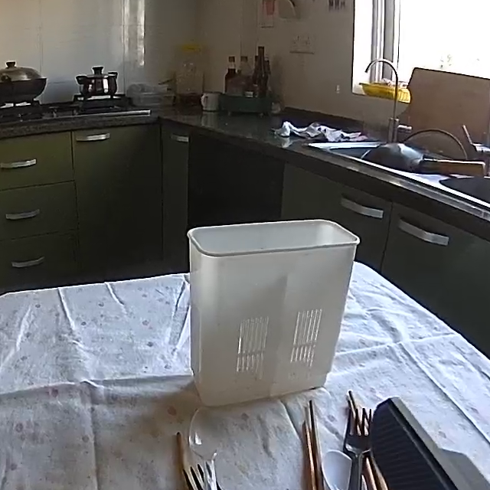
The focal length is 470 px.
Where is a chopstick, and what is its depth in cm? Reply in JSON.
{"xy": [181, 458], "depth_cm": 37.2}
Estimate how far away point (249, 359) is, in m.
0.413
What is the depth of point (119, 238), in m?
2.174
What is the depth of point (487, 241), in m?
0.722
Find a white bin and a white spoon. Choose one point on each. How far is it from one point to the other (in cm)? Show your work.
White bin: pixel (270, 288), depth ≈ 38.4 cm
White spoon: pixel (334, 461), depth ≈ 36.0 cm
Difference in the image plane ≈ 15.6 cm
Depth difference = 38.4 - 36.0 = 2.4 cm
Straight-line distance = √(difference in the image plane² + depth difference²) = √(15.6² + 2.4²) = 15.8 cm
